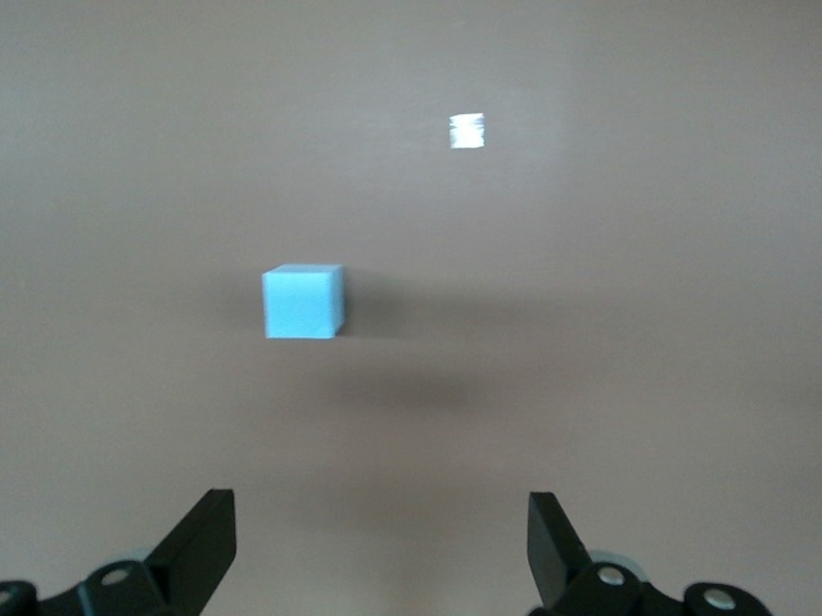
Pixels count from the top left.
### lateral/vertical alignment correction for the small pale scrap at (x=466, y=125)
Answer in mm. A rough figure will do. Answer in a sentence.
58 mm right and 211 mm up should do it.

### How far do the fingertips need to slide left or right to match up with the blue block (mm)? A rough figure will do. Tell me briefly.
90 mm left, roughly.

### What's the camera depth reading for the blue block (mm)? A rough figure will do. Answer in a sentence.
It's about 447 mm away.

